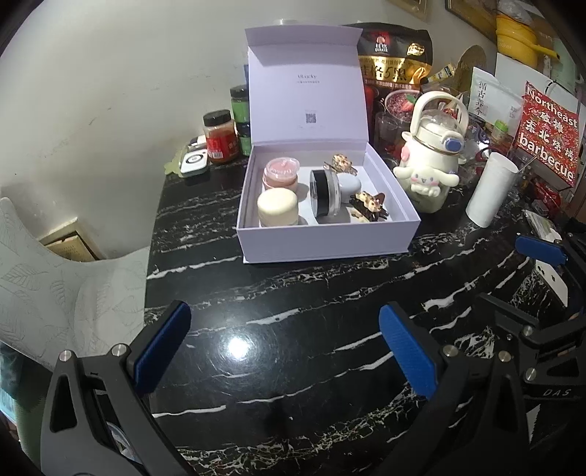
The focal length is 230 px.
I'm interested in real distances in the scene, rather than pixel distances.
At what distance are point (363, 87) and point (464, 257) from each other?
36.0 cm

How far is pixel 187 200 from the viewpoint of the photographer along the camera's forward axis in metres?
0.387

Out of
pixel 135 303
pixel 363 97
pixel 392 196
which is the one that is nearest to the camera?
pixel 392 196

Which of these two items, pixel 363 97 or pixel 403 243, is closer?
pixel 403 243

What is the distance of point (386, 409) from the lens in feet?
0.500

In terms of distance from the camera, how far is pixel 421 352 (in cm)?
6.4

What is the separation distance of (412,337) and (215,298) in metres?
0.226

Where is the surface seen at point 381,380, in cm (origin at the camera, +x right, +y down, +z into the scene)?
(9.5, 14.5, 17.5)

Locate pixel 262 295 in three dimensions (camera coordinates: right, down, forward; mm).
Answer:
(-27, 70, 253)

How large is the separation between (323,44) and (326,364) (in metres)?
0.533

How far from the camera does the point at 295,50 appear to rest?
0.336m

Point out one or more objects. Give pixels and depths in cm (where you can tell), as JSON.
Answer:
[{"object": "open lilac gift box", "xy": [329, 240], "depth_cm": 25.8}, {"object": "dark oat bag", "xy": [394, 69], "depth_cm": 32.7}, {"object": "pale round case", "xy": [349, 182], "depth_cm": 32.8}, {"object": "leaf-patterned cushion", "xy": [55, 293]}, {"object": "pink jar", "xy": [281, 171], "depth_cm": 33.2}, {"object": "cream jar", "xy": [277, 206], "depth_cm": 27.6}]

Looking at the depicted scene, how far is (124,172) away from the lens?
0.517 m

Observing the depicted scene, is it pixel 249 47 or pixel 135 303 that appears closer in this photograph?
pixel 249 47

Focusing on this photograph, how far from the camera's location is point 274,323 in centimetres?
22.9

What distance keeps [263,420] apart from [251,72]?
0.527 metres

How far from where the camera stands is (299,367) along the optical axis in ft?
0.635

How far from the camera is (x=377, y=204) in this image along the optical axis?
28.7 centimetres
